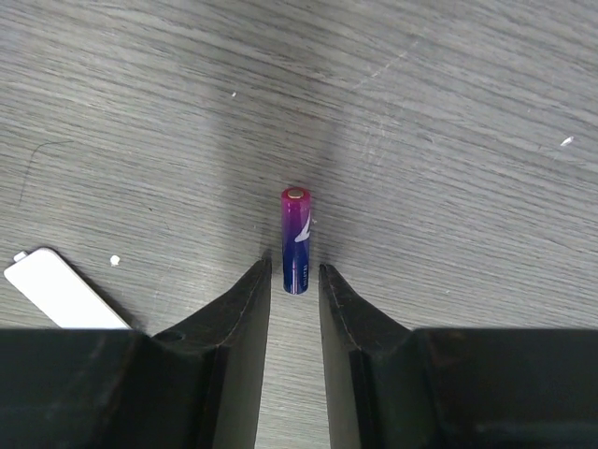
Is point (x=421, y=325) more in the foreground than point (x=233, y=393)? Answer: No.
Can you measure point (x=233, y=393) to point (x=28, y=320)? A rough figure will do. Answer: 15 cm.
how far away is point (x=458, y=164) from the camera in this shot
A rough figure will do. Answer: 13 cm.
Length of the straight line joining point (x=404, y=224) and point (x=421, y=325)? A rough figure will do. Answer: 6 cm.
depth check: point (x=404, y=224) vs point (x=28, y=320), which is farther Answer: Point (x=28, y=320).
